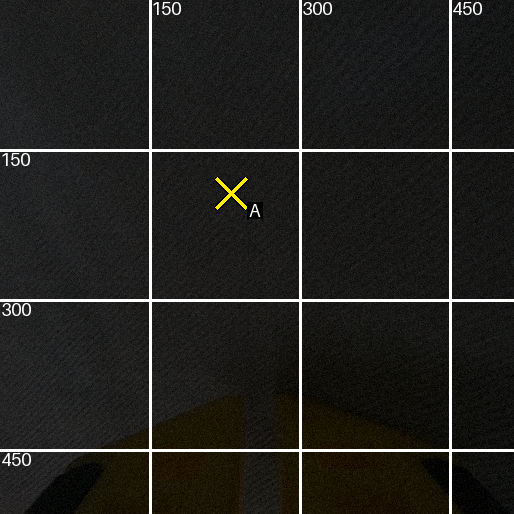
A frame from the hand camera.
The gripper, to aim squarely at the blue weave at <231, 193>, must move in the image up.
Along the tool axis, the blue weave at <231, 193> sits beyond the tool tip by 0.3 inches.
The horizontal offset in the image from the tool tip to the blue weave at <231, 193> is 0.2 inches to the left.
